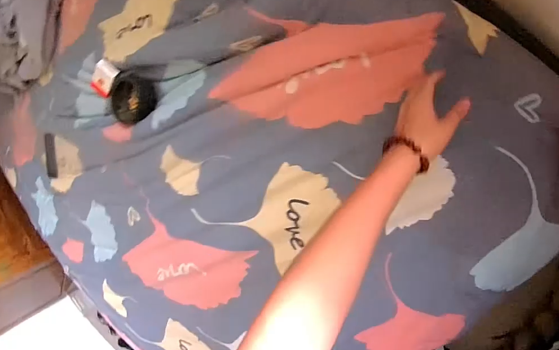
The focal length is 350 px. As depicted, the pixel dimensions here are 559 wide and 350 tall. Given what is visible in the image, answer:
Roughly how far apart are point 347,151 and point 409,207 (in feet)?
0.467

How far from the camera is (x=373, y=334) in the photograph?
0.621 metres

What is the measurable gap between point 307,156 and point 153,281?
54.6 centimetres

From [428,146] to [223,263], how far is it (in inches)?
20.16

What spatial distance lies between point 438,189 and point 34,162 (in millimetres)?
1202

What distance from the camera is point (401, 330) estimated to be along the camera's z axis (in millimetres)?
596

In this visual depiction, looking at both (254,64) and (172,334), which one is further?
(172,334)

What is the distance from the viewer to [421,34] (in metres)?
0.481

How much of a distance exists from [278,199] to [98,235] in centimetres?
60.3

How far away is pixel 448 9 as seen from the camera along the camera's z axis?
44.4 centimetres

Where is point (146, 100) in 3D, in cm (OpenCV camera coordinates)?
(-29.2, -15.2, 70.1)

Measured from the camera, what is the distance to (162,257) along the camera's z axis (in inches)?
31.41

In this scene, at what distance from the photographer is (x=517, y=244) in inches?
18.93

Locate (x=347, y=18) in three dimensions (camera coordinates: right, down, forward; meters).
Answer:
(0.104, -0.247, 0.501)

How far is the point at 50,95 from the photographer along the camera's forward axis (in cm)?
85.9

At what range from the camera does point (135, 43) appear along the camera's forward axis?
0.681m

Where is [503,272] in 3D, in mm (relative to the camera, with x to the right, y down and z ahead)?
(389, 186, 506)

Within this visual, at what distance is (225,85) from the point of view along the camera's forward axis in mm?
606

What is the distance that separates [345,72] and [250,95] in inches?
6.71
